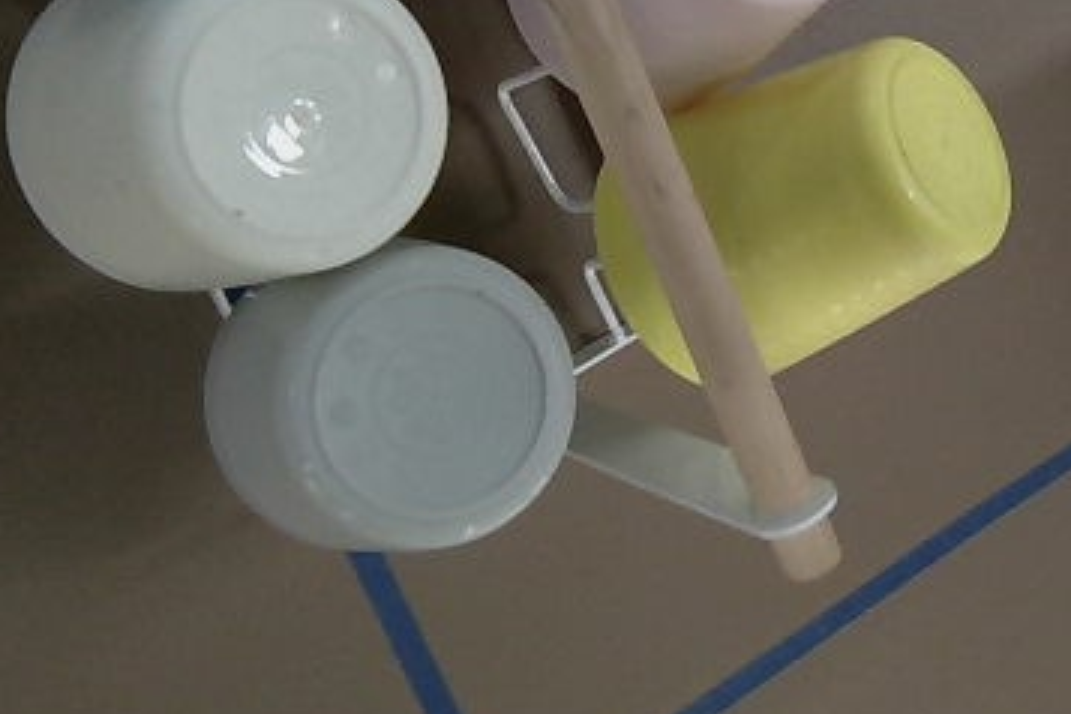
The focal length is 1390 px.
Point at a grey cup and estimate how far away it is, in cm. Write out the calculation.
Position in the image: (385, 400)
Opposite edges: (220, 465), (569, 346)
Size in the image = √((569 - 220)² + (465 - 346)²) = 369 px
Physical size ≈ 7.4 cm
Depth = focal length × physical size / size in the image = 1390 × 7.4 / 369 = 27.9 cm
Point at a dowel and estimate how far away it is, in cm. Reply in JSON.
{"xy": [589, 49], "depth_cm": 25.8}
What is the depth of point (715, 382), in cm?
27.7
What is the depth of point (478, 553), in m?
0.436
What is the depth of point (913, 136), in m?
0.309
